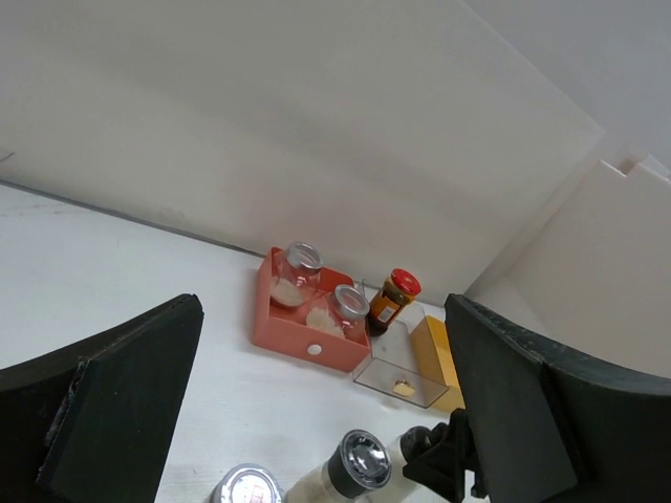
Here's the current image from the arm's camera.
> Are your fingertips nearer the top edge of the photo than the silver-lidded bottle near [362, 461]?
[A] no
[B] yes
B
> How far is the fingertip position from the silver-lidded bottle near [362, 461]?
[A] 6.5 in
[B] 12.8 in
B
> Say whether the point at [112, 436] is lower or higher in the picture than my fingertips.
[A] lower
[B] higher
A
